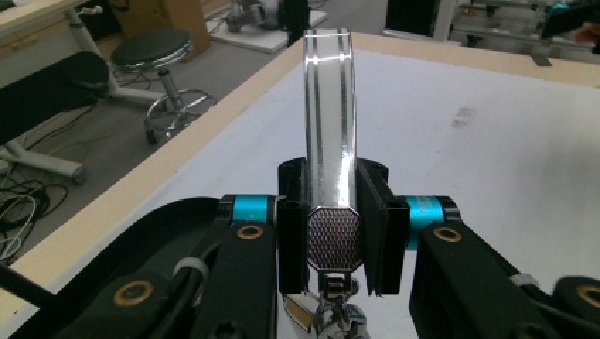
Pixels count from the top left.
The shiny metal keychain strap seen at (329, 127) appears at a camera distance of 8.6cm.
The scene depth at the point at (55, 269) is 33.0cm.
The point at (176, 249) appears at a camera distance of 30.7cm.
The extra depth of the point at (128, 95) over the point at (248, 153) is 134.8cm.
Between the point at (176, 249) and the point at (517, 264), the distance is 31.8cm.
